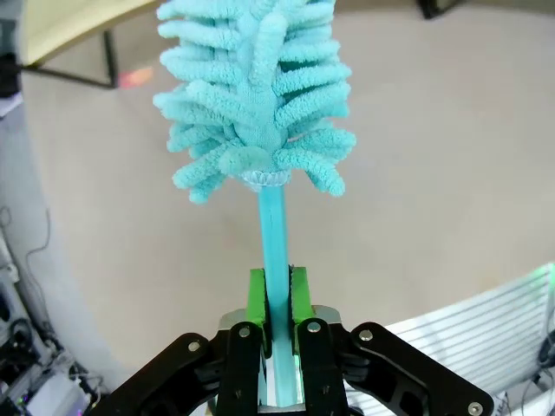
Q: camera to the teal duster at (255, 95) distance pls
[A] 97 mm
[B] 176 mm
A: A
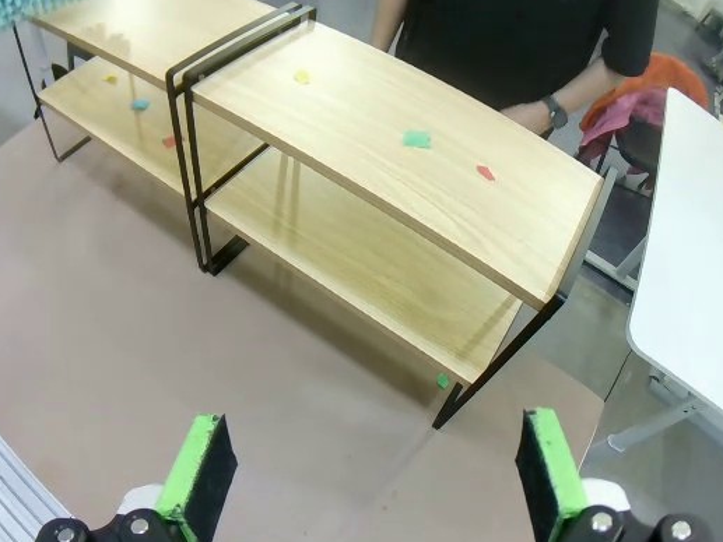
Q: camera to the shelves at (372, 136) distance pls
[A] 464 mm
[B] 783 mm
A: A
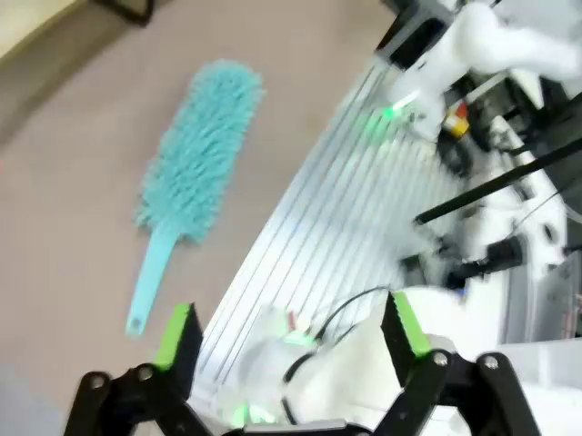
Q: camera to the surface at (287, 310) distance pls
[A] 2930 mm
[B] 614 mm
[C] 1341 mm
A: B
